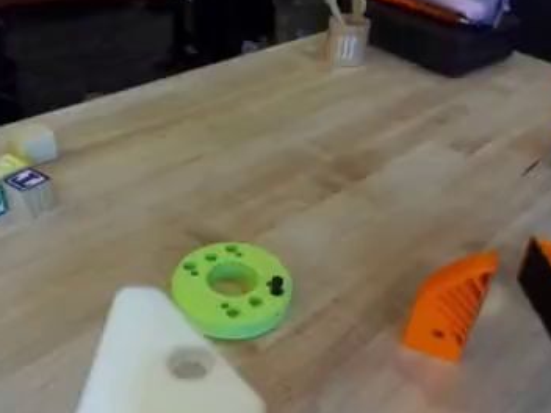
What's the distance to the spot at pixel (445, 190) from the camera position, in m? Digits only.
0.580
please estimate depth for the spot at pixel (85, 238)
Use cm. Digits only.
46.6
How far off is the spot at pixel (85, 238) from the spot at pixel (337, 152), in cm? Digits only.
28.3
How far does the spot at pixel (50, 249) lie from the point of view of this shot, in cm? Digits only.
45.1
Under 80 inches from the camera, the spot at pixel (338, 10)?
Yep
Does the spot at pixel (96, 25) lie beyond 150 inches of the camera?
Nope
